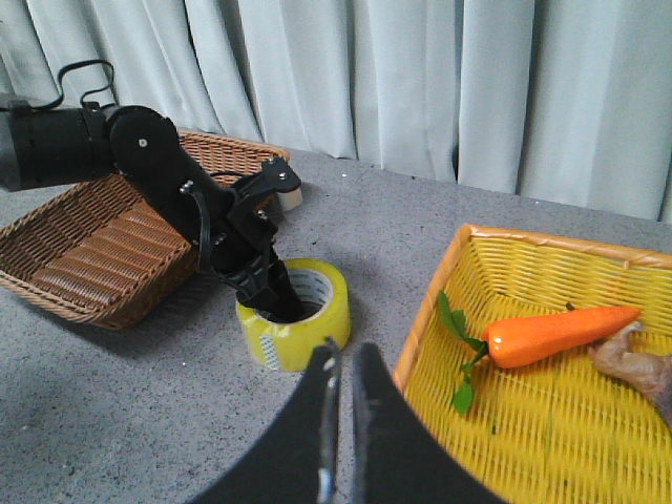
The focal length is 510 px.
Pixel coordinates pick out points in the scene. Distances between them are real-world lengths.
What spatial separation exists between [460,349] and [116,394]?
0.325 metres

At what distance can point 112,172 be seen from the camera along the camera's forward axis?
1.281 ft

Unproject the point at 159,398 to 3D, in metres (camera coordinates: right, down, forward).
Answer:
(-0.168, 0.146, 0.481)

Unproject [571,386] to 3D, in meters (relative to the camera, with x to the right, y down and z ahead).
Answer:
(0.194, 0.122, 0.435)

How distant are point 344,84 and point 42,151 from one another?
1.483 feet

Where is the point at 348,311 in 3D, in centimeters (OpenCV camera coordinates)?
(0.8, 6.9, 50.1)

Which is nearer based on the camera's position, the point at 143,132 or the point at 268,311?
the point at 143,132

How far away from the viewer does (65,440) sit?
0.456 metres

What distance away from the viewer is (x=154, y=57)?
0.869 metres

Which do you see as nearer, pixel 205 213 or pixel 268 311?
pixel 205 213

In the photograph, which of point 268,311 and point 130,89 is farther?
point 130,89

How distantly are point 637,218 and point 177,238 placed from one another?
558mm

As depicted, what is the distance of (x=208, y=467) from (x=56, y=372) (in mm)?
208

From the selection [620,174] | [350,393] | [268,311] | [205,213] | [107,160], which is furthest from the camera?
[620,174]

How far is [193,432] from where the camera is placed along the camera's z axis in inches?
17.73

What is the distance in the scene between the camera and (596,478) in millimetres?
375

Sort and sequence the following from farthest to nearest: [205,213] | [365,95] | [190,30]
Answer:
1. [190,30]
2. [365,95]
3. [205,213]

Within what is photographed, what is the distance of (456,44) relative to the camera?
0.592 meters

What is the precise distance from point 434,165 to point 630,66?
25.4cm

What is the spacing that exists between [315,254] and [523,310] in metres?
0.245

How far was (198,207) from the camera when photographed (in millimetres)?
417

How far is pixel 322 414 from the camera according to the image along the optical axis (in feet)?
0.272

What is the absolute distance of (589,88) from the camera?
0.558m
